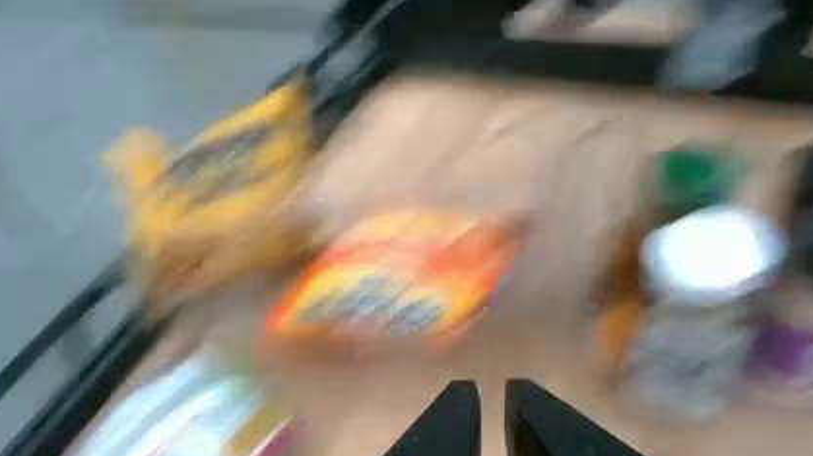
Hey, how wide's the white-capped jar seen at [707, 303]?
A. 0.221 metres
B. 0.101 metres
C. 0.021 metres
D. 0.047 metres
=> D
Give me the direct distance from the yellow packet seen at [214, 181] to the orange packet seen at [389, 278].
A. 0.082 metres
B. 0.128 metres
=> B
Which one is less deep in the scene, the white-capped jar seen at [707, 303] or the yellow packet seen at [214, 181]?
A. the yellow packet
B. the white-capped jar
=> B
